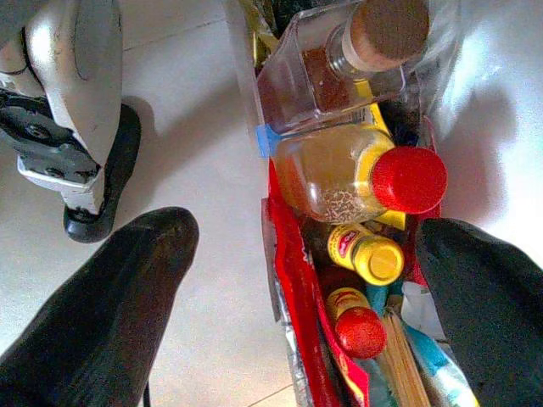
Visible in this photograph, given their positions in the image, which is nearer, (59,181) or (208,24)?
(59,181)

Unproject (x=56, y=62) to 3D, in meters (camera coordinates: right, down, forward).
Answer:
(-0.117, -0.075, 0.186)

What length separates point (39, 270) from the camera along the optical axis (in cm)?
52.0

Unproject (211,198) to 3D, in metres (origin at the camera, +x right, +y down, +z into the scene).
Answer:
(-0.100, -0.001, 0.570)

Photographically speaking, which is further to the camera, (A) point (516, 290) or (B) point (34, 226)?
(B) point (34, 226)

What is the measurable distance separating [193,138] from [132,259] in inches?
20.04

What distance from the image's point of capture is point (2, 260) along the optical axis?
507 millimetres

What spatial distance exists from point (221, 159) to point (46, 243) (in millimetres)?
293

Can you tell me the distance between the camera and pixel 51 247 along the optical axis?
20.42 inches

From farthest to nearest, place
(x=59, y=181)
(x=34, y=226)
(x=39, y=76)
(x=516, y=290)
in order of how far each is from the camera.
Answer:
(x=34, y=226), (x=59, y=181), (x=39, y=76), (x=516, y=290)

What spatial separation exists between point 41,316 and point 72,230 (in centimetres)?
49.9

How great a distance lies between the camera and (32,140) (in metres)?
0.251

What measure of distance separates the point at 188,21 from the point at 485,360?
1.932 feet

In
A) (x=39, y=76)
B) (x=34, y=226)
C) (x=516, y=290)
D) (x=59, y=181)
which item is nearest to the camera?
(x=516, y=290)

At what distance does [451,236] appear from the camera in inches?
3.36

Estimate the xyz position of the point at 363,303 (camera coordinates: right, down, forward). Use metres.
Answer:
(0.066, 0.074, 0.246)

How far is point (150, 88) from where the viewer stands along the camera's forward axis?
53.2 cm

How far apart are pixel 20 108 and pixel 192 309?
1.381ft

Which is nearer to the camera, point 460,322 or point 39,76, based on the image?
point 460,322

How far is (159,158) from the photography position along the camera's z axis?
1.791 ft

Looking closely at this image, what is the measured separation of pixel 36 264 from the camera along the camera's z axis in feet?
1.699

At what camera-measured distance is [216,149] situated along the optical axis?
56.5 centimetres

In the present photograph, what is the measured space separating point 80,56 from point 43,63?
21 mm
